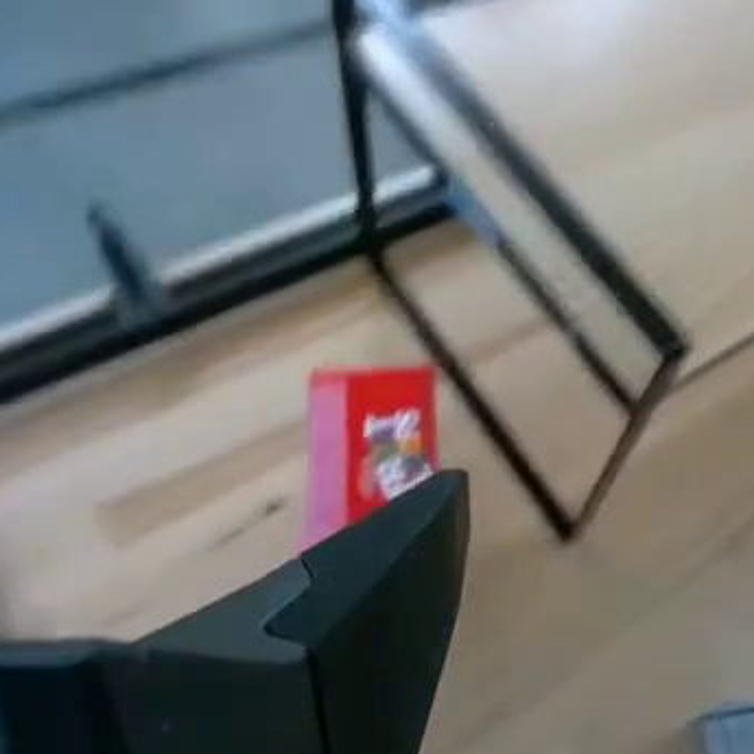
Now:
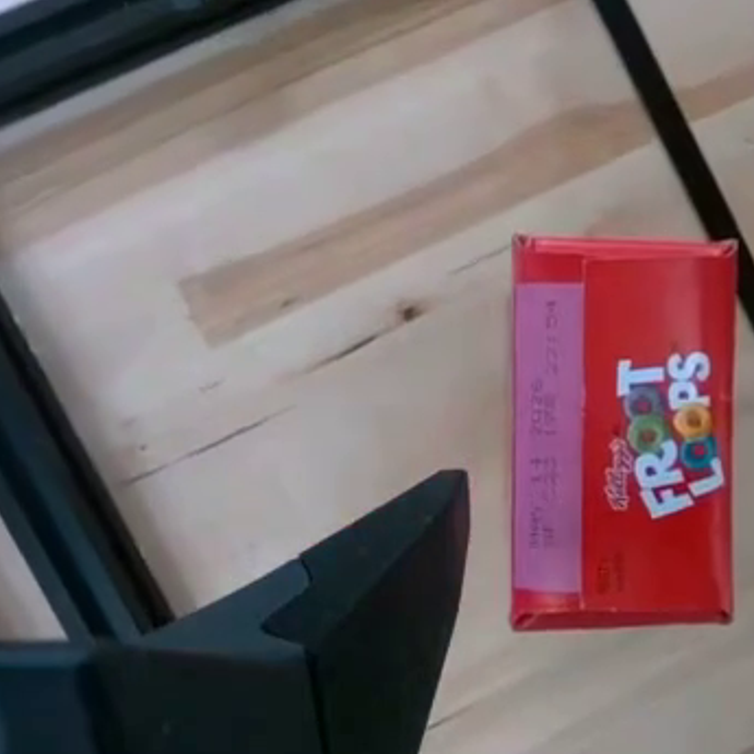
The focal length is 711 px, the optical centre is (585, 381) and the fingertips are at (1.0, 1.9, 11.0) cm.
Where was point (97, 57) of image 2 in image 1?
[61, 365]
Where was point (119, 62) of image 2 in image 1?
[75, 368]
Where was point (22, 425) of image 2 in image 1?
out of view
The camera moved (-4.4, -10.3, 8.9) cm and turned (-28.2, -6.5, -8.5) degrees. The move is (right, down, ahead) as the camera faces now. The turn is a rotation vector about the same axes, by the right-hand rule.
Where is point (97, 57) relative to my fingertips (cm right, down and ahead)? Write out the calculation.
Same point in image 1: (61, 365)
Lens distortion: small
Without the rotation = (61, 365) rotated by (28.2, 6.5, 8.5) degrees = (137, -88)
Parallax in y = -88 − 57 = -145 px
Pixels from centre = -88 − 381 = -469 px
Depth = (focal length × move down − pixels from centre × move ahead) / parallax = (711 × (-10.3) − (-469) × 8.9) / (-145) = (-7323.3 − (-4174.1)) / (-145) = -3149.2 / (-145) = 21.7 cm
Right of the camera ≈ -15.1 cm
Down from the camera ≈ -10.0 cm
Offset = (right, down, depth) − fingertips = (-15.1, -10.0, 21.7) − (1.0, 1.9, 11.0) = (-16.1, -11.9, 10.7) cm
Between the fingers? no
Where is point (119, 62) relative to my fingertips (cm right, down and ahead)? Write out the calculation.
Same point in image 1: (75, 368)
Lens distortion: small
Without the rotation = (75, 368) rotated by (28.2, 6.5, 8.5) degrees = (152, -82)
Parallax in y = -82 − 62 = -144 px
Pixels from centre = -82 − 381 = -463 px
Depth = (focal length × move down − pixels from centre × move ahead) / parallax = (711 × (-10.3) − (-463) × 8.9) / (-144) = (-7323.3 − (-4120.7)) / (-144) = -3202.6 / (-144) = 22.2 cm
Right of the camera ≈ -14.8 cm
Down from the camera ≈ -10.1 cm
Offset = (right, down, depth) − fingertips = (-14.8, -10.1, 22.2) − (1.0, 1.9, 11.0) = (-15.8, -12.0, 11.2) cm
Between the fingers? no
